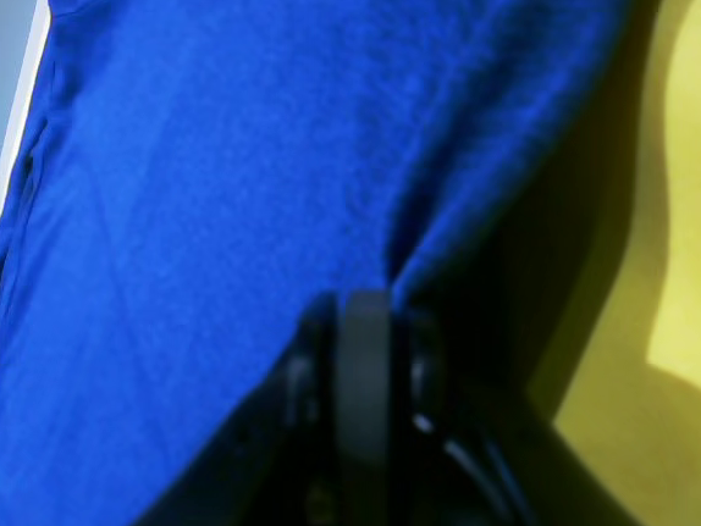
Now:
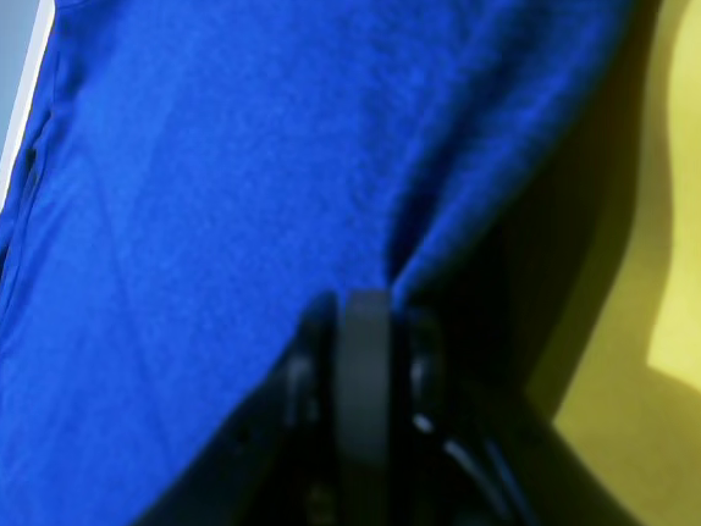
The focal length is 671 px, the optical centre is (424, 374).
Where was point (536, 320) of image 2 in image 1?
[530, 332]
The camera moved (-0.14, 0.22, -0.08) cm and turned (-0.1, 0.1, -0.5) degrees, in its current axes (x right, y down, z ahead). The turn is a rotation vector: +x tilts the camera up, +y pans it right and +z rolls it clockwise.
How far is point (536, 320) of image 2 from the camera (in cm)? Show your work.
In image 1: (530, 332)
Lens distortion: small
Corrected for the turn = (530, 332) rotated by (0.1, -0.1, 0.5) degrees = (529, 332)
Parallax in y = 332 − 320 = 12 px
Pixels from centre = 332 − 374 = -42 px
Depth = (focal length × move down − pixels from centre × move ahead) ÷ parallax = (671 × 0.22 − (-42) × (-0.08)) ÷ 12 = (147.62 − 3.36) ÷ 12 = 144.26 ÷ 12 = 12.0 cm
